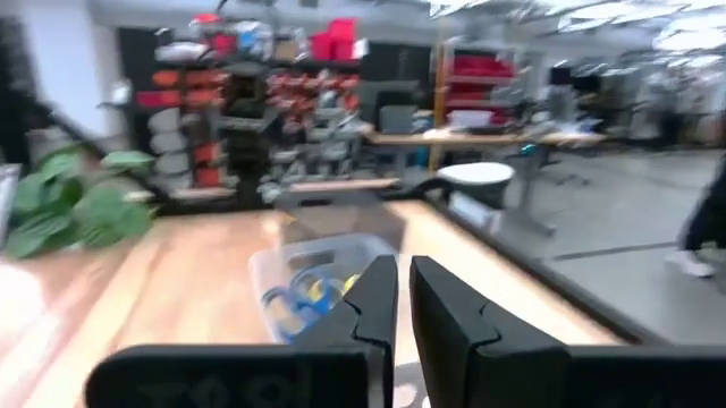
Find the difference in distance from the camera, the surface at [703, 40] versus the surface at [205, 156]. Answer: About 1.91 m further away.
